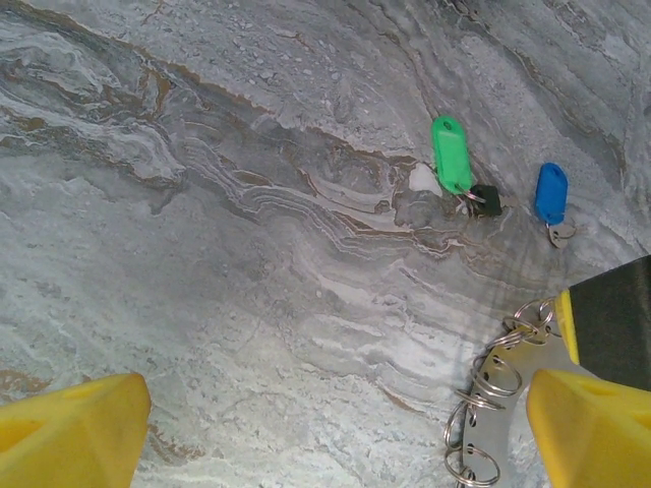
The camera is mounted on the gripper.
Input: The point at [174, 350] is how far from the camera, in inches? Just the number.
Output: 5.6
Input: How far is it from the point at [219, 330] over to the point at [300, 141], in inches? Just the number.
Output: 3.7
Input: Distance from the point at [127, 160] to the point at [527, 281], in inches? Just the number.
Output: 8.3
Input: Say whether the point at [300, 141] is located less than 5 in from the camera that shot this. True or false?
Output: False.
